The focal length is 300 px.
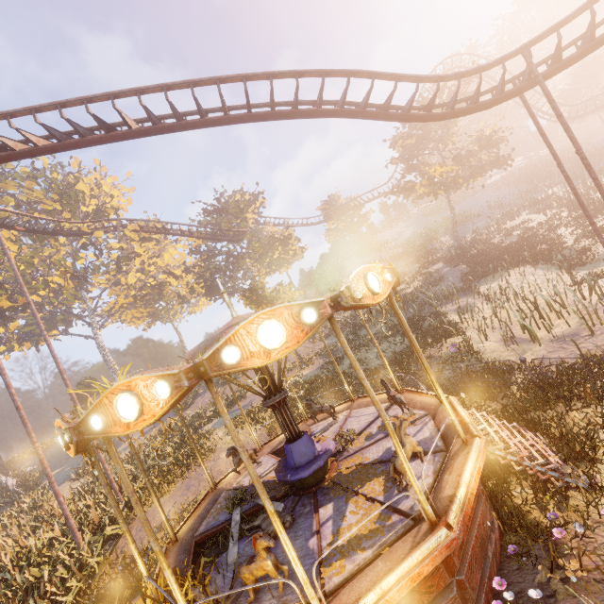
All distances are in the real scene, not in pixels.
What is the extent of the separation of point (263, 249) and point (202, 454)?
26233 mm

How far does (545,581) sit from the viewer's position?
459 cm

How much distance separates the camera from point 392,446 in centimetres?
703

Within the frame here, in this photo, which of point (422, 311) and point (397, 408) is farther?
point (422, 311)

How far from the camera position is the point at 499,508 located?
5.86 meters

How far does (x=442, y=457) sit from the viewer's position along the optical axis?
580 centimetres

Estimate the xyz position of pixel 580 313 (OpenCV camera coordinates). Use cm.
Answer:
(981, 42, 1062)

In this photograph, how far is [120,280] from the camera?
4197 centimetres

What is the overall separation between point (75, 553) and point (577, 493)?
14.6 metres

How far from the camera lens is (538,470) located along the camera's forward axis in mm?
5621

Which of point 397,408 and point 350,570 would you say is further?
point 397,408

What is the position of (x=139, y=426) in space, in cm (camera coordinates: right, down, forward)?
(-208, 158, 386)

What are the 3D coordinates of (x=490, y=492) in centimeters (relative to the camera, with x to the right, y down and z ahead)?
(395, 398, 633)

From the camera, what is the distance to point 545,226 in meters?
25.6

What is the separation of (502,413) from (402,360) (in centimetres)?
677

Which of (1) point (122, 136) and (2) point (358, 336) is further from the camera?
(2) point (358, 336)

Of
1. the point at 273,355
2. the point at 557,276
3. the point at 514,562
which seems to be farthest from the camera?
the point at 557,276

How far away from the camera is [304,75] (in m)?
10.7

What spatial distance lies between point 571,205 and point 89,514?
122 ft

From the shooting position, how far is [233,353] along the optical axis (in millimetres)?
3742

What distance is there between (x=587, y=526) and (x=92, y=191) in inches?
1780

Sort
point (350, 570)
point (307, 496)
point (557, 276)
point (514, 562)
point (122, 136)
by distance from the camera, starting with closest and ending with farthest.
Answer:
point (350, 570), point (514, 562), point (307, 496), point (122, 136), point (557, 276)

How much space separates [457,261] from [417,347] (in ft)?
87.4
